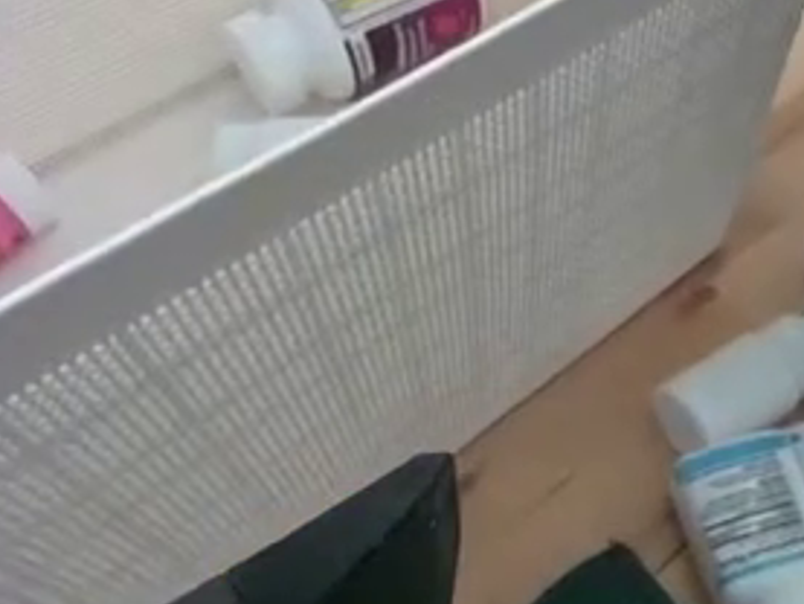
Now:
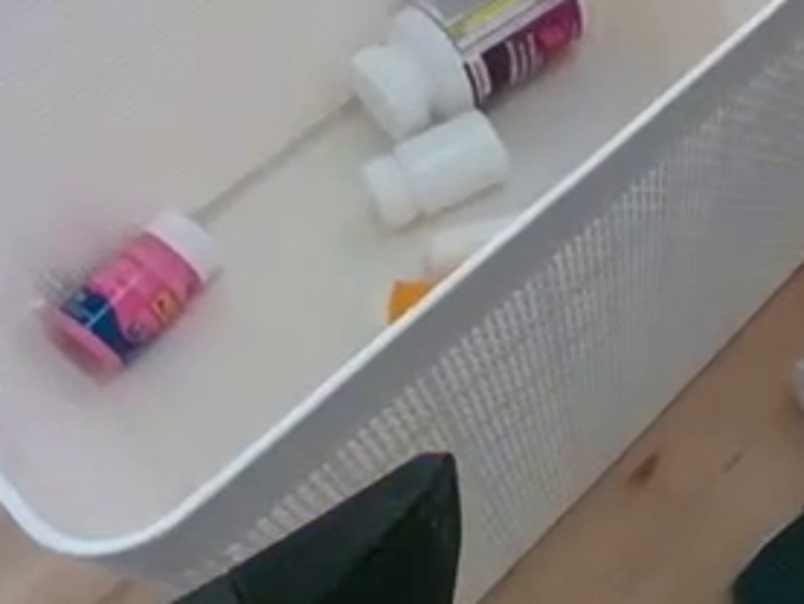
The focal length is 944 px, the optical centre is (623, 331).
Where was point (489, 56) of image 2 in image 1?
[374, 37]
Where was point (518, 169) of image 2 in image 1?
hidden
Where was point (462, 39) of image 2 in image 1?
[347, 14]
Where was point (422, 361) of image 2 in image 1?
[103, 311]
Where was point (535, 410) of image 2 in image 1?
[299, 397]
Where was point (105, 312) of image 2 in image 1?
out of view
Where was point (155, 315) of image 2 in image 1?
out of view
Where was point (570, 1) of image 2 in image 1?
out of view
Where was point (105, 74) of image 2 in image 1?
out of view
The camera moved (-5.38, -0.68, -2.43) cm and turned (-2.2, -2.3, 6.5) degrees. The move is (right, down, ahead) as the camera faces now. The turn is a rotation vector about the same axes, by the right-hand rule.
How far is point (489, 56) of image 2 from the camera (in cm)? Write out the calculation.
Match in image 1: (374, 37)
Lens distortion: small
With the camera's turn undone = (374, 37) rotated by (2.2, 2.3, -6.5) degrees = (378, 28)
Disparity in x = 378 - 489 = -111 px
Pixels from centre = 378 - 623 = -245 px
Depth = (focal length * move right - pixels from centre * move ahead) / disparity = (944 * (-5.38) - (-245) * (-2.43)) / (-111) = (-5078.72 - 595.35) / (-111) = -5674.07 / (-111) = 51.1 cm
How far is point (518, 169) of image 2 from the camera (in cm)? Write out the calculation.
Match in image 1: hidden, so can't triangulate
Depth by eye ~ 51.0 cm
